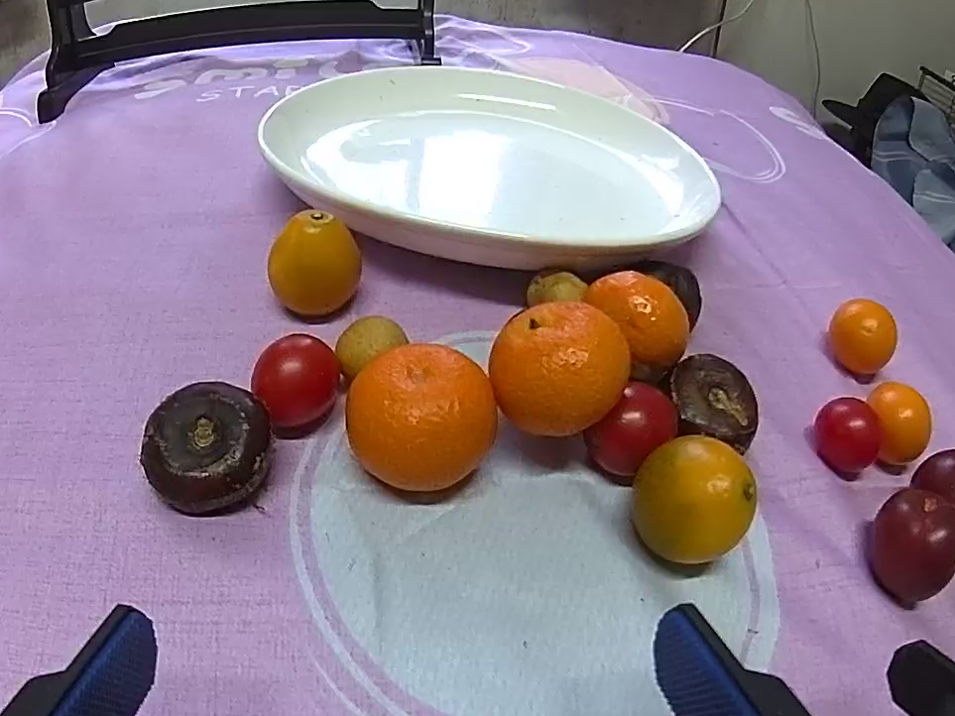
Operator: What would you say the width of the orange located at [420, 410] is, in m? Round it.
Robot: Maybe 0.04 m.
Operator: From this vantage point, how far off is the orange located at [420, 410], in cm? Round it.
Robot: Estimated at 17 cm.
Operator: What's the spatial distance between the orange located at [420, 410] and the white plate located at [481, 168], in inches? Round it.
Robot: I'd say 9 in.
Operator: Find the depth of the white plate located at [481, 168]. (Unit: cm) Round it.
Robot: I'd estimate 33 cm.
